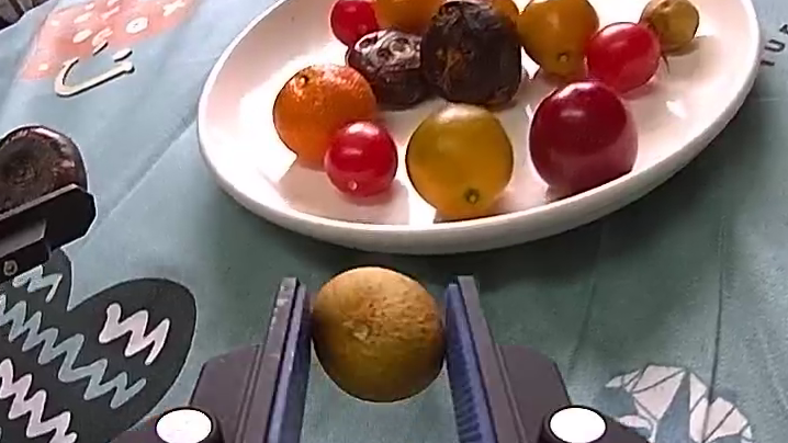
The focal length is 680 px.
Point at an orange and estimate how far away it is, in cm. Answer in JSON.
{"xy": [322, 99], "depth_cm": 27.7}
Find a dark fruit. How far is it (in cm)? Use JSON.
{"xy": [468, 44], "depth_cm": 27.8}
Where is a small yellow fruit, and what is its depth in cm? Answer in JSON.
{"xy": [376, 321], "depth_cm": 11.5}
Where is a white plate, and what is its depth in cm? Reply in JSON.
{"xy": [694, 89], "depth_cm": 26.1}
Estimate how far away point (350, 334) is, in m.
0.115
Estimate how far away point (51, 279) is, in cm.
28.6
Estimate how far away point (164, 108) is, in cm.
37.8
